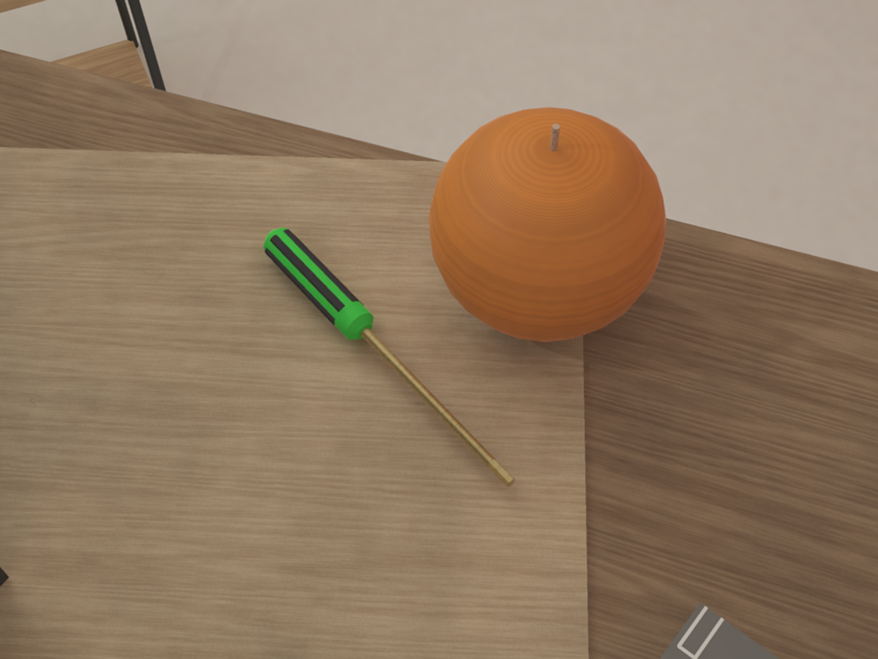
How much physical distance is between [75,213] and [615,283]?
22.8 centimetres

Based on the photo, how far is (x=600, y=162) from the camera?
0.361m

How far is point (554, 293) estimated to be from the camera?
1.183ft

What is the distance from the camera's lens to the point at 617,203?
0.358 meters

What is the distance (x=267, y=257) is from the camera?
43.7 cm

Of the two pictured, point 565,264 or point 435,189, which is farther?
point 435,189

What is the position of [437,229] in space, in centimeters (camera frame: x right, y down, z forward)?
(0.0, -3.4, 37.9)

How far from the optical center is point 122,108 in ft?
1.604

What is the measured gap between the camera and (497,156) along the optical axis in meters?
0.364

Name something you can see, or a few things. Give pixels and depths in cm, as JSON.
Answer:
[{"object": "screwdriver", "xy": [358, 326], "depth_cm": 40.4}]

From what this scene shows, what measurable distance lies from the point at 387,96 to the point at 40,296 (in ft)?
4.246

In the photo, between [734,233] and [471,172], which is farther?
[734,233]

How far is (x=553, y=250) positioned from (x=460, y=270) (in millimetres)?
35

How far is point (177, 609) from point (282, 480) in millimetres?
55

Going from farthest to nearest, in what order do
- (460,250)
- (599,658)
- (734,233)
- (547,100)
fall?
1. (547,100)
2. (734,233)
3. (460,250)
4. (599,658)

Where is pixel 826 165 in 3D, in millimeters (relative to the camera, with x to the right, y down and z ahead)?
(557, -236, 1578)

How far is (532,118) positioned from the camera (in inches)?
14.69

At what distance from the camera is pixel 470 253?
0.365 m
